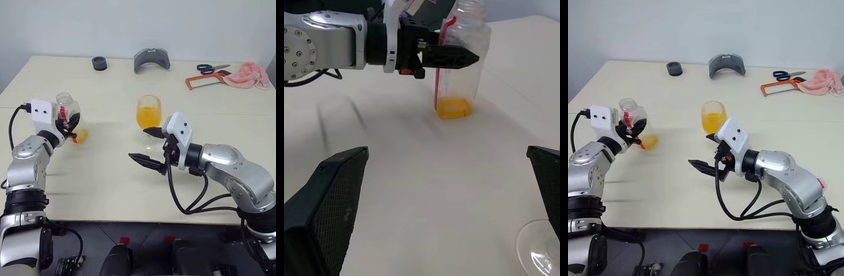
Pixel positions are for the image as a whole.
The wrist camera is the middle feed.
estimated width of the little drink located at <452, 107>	3.2 cm
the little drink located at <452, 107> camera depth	35.0 cm
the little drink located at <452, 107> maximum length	5.2 cm
